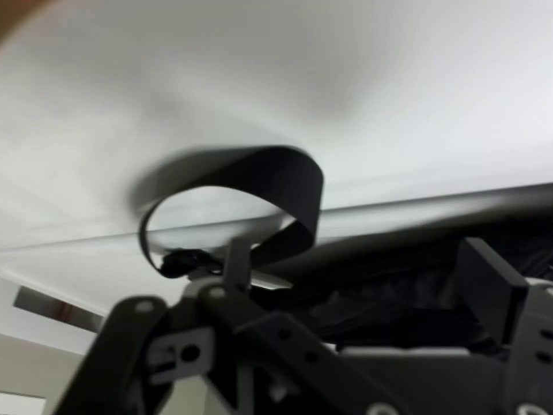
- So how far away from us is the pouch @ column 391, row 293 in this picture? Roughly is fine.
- Its depth is about 35 cm.
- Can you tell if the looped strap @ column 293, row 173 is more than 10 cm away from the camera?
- yes
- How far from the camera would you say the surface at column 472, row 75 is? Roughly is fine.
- Depth: 19 cm.
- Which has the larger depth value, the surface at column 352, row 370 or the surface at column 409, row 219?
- The surface at column 409, row 219 is farther.
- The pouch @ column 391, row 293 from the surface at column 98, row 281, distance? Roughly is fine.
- The distance is about 36 cm.
